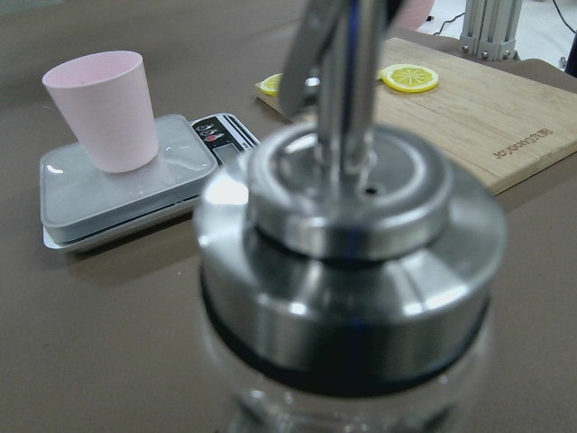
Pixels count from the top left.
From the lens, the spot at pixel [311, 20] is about 0.14 m away.
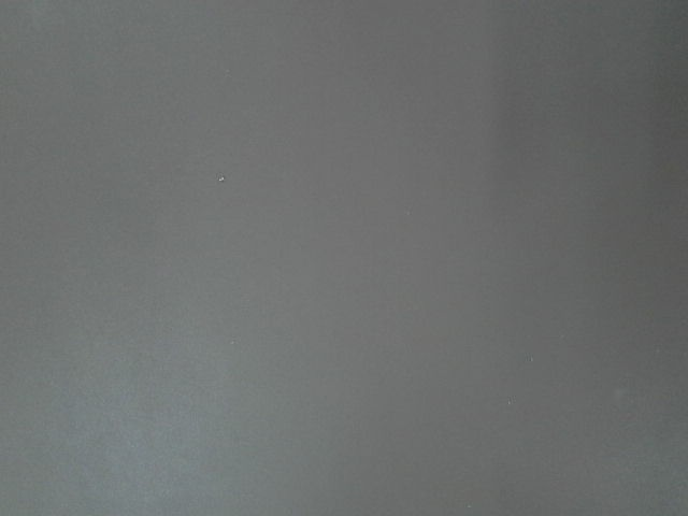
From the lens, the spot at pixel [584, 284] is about 0.33 m away.
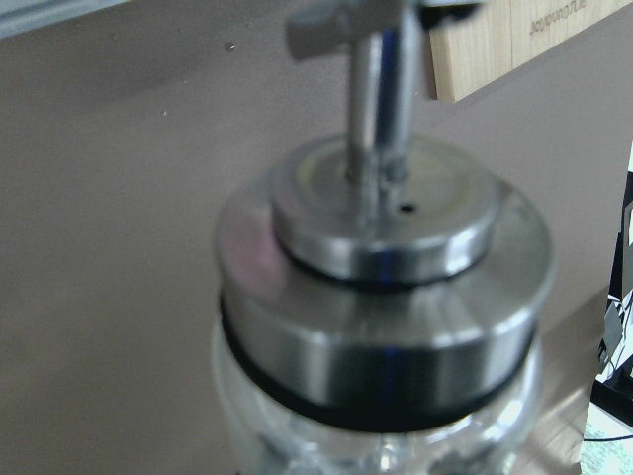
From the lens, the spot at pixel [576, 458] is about 0.92 m away.
